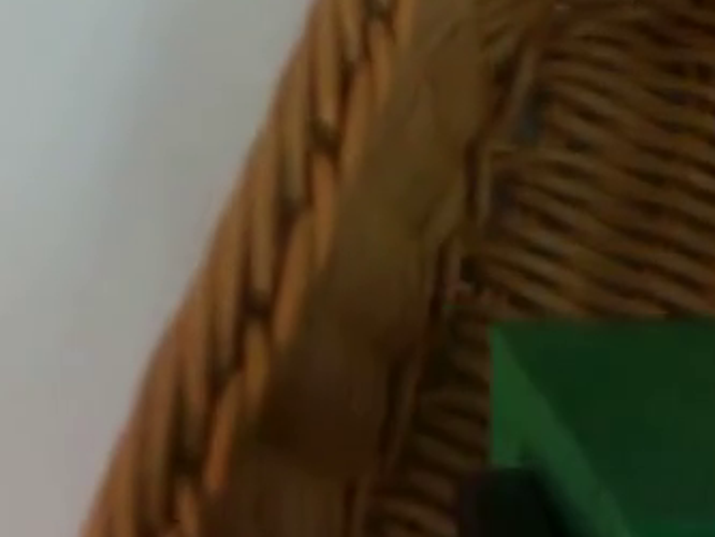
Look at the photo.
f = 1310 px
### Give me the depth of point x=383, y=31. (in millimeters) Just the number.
182

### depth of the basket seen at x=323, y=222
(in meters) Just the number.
0.172

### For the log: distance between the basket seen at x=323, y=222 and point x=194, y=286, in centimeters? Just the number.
1.9

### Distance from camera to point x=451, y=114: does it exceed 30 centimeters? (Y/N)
N

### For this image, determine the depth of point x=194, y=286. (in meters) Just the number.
0.167

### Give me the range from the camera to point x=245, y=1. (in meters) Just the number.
0.253

